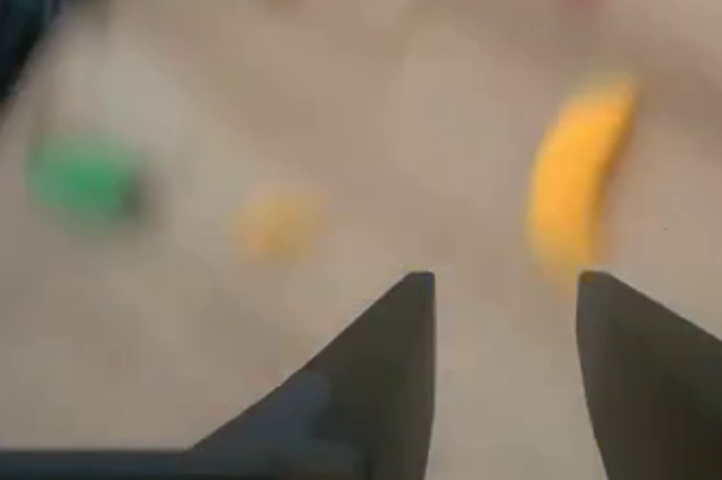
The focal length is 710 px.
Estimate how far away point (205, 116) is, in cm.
50.4
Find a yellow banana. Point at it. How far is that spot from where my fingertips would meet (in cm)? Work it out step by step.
Where the fingertips would meet: pixel (517, 291), depth ~ 10.9 cm
Yellow banana: pixel (577, 150), depth ~ 35.2 cm
Forward = object depth - fingertip depth = 35.2 - 10.9 = 24.3 cm
Right of the fingertips ~ 5.3 cm
Down from the fingertips ~ -2.9 cm
Distance = sqrt(forward**2 + right**2 + down**2) = sqrt(24.3**2 + 5.3**2 + (-2.9)**2) = 25.0 cm
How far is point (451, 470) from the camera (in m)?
0.359
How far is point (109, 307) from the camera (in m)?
0.491
